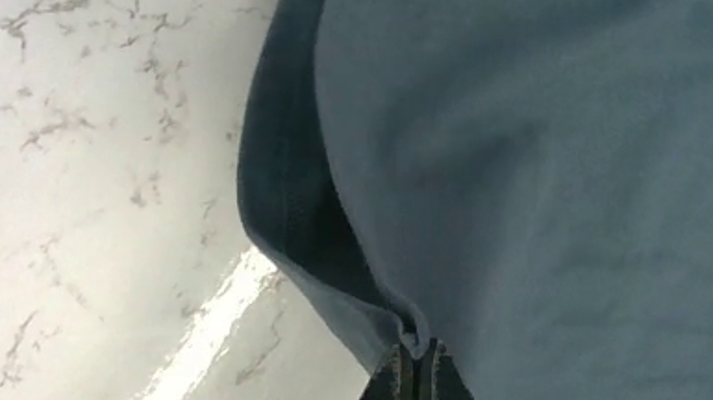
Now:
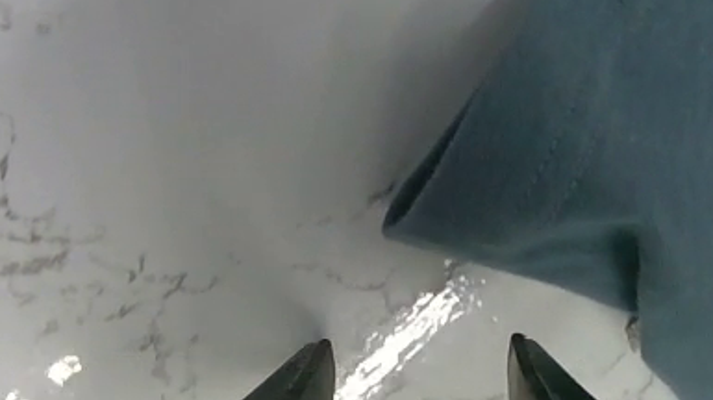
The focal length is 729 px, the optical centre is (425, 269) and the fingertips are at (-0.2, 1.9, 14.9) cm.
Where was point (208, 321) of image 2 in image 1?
[187, 50]
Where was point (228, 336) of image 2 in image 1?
[202, 63]
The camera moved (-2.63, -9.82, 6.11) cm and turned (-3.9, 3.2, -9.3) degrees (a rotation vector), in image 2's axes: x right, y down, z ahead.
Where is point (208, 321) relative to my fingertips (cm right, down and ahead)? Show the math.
Match in image 1: (187, 50)
Lens distortion: small
Corrected for the turn = (187, 50) rotated by (3.9, -3.2, 9.3) degrees = (179, -51)
Shift in y = -51 − 321 = -372 px
Pixels from centre = -51 − 269 = -320 px
Depth = (focal length × move down − pixels from centre × move ahead) ÷ shift = (729 × (-9.82) − (-320) × 6.11) ÷ (-372) = (-7158.78 − (-1955.2)) ÷ (-372) = -5203.58 ÷ (-372) = 14.0 cm
Right of the camera = (x − centre x) × depth ÷ focal length = (208 − 425) × 14.0 ÷ 729 = -4.2 cm
Down from the camera = (y − centre y) × depth ÷ focal length = (321 − 269) × 14.0 ÷ 729 = 1.0 cm
From the fingertips = (right, down, depth) − fingertips = (-4.2, 1.0, 14.0) − (-0.2, 1.9, 14.9) = (-4.0, -0.9, -0.9) cm
Between the fingers? maybe
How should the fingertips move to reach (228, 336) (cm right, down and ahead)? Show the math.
Match in image 1: (202, 63)
Lens distortion: small
Corrected for the turn = (202, 63) rotated by (3.9, -3.2, 9.3) degrees = (193, -34)
Shift in y = -34 − 336 = -370 px
Pixels from centre = -34 − 269 = -303 px
Depth = (focal length × move down − pixels from centre × move ahead) ÷ shift = (729 × (-9.82) − (-303) × 6.11) ÷ (-370) = (-7158.78 − (-1851.33)) ÷ (-370) = -5307.45 ÷ (-370) = 14.3 cm
Right of the camera = (x − centre x) × depth ÷ focal length = (228 − 425) × 14.3 ÷ 729 = -3.9 cm
Down from the camera = (y − centre y) × depth ÷ focal length = (336 − 269) × 14.3 ÷ 729 = 1.3 cm
From the fingertips = (right, down, depth) − fingertips = (-3.9, 1.3, 14.3) − (-0.2, 1.9, 14.9) = (-3.7, -0.6, -0.6) cm
Between the fingers? maybe
